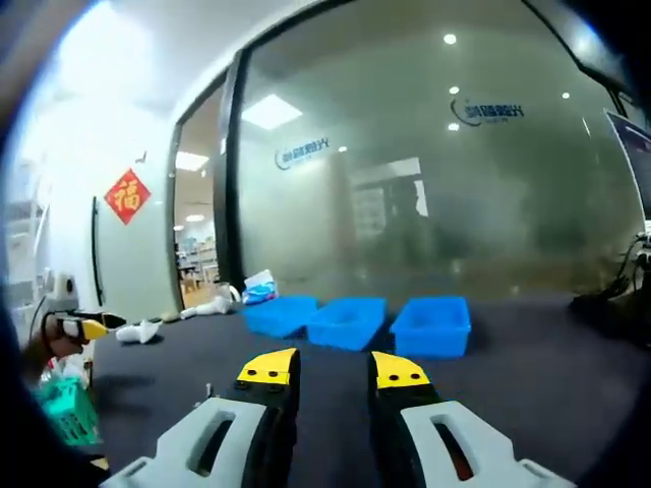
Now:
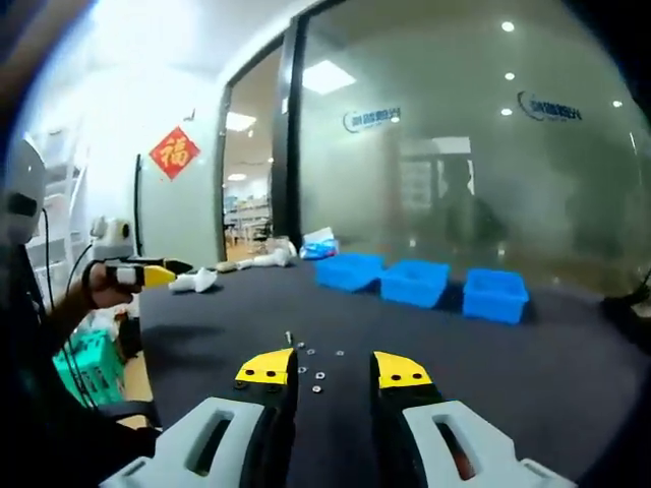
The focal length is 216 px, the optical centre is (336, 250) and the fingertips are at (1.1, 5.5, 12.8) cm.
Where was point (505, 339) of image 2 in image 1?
[449, 374]
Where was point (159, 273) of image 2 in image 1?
[94, 328]
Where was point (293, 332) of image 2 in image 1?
[213, 384]
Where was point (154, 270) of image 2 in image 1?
[90, 325]
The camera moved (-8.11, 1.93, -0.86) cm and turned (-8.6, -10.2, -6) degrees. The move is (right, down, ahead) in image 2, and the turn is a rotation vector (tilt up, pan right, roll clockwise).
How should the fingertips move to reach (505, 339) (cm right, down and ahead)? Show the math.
Same point in image 1: (449, 374)
Lens distortion: too large to triangulate
Depth ≈ 22.0 cm
Right of the camera ≈ 24.3 cm
Down from the camera ≈ 12.8 cm
From the fingertips = (right, down, depth) - fingertips = (24.3, 12.8, 22.0) - (1.1, 5.5, 12.8) = (23.2, 7.3, 9.2) cm
Between the fingers? no
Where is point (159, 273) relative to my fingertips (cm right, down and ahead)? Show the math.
Same point in image 1: (94, 328)
Lens distortion: too large to triangulate
Depth ≈ 20.0 cm
Right of the camera ≈ -22.0 cm
Down from the camera ≈ 2.9 cm
From the fingertips = (right, down, depth) - fingertips = (-22.0, 2.9, 20.0) - (1.1, 5.5, 12.8) = (-23.1, -2.6, 7.2) cm
Between the fingers? no
